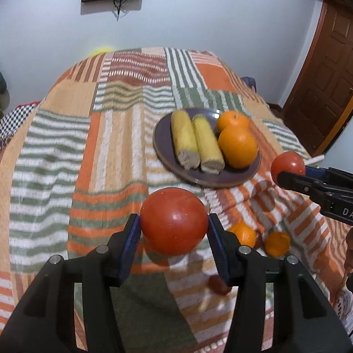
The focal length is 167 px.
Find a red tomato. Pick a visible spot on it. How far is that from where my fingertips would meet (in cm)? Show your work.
Where the fingertips would meet: pixel (174, 219), depth ≈ 13.1 cm
Red tomato: pixel (174, 220), depth ≈ 9.7 cm
Forward = object depth - fingertip depth = 9.7 - 13.1 = -3.4 cm
Right of the fingertips ≈ 0.0 cm
Down from the fingertips ≈ -0.8 cm
Total distance = sqrt(forward^2 + right^2 + down^2) = sqrt((-3.4)^2 + 0.0^2 + (-0.8)^2) = 3.5 cm
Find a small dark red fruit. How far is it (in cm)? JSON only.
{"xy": [219, 285], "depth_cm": 13.7}
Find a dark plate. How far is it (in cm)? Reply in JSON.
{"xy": [166, 152], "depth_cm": 25.4}
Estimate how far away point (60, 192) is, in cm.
19.0
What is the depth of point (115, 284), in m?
0.062
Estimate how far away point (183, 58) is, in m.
0.495
